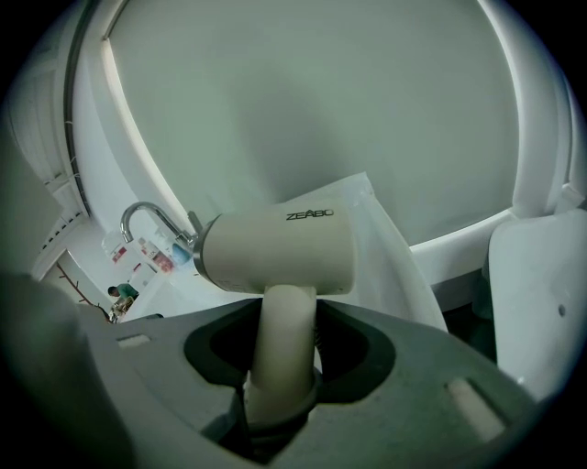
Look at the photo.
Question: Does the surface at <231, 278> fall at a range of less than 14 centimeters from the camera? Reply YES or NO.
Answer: YES

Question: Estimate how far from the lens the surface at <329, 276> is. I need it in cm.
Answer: 7.9 centimeters

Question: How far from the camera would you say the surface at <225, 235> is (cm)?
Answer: 9.2 centimeters

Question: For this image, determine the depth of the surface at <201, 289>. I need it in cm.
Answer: 41.0 centimeters

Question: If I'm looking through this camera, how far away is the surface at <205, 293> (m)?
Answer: 0.406 meters

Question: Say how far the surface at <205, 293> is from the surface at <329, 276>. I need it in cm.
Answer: 49.3 centimeters

